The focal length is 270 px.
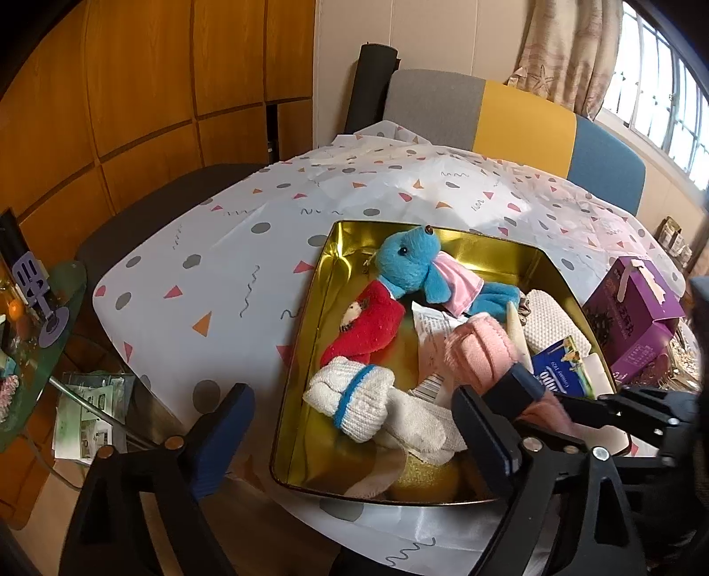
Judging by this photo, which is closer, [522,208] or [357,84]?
[522,208]

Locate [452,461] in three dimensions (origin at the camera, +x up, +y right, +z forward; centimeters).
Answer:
(-11.3, 7.5, 17.0)

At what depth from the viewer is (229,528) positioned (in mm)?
463

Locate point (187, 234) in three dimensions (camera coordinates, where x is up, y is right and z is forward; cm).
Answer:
(12.8, -27.9, 38.7)

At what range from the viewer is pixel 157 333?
0.246 metres

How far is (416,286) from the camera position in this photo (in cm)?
24.9

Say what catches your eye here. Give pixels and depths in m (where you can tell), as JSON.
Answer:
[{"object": "red sock", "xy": [370, 325], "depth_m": 0.215}, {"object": "blue band", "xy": [348, 396]}, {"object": "blue plush toy", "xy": [409, 263], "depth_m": 0.241}, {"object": "gold tin", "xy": [309, 346]}]

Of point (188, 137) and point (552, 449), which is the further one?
point (188, 137)

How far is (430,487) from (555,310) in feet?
0.722

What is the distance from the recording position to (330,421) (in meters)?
0.195

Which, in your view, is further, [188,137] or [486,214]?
[188,137]

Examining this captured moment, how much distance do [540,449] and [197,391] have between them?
24.4 cm

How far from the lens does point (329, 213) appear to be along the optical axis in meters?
0.418

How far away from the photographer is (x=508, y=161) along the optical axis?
0.760m

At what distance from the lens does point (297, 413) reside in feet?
0.588

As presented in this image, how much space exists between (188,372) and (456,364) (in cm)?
22.8

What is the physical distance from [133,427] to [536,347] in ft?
3.284

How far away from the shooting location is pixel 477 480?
15.8cm
